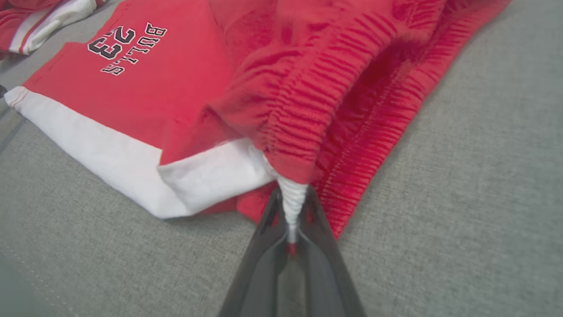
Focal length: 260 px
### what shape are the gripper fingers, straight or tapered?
They taper to narrow tips where they pinch the fabric.

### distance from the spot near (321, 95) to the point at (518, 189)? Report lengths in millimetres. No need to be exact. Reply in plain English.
The 3D distance between the spot near (321, 95) and the point at (518, 189) comes to 77 mm.

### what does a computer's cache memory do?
It keeps frequently used data close to the processor so it can be fetched faster.

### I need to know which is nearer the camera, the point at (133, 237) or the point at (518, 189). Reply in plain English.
Between the point at (133, 237) and the point at (518, 189), the one closer to the camera is the point at (518, 189).

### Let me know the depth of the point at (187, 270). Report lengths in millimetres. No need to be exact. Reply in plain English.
The z-distance from the camera to the point at (187, 270) is 110 mm.

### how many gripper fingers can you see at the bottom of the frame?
There are two gripper fingers.

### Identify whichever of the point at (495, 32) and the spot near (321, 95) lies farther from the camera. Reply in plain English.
Checking the point at (495, 32) against the spot near (321, 95), the farther from the camera turns out to be the point at (495, 32).

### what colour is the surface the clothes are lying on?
It's grey.

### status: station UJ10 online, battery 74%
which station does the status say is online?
UJ10

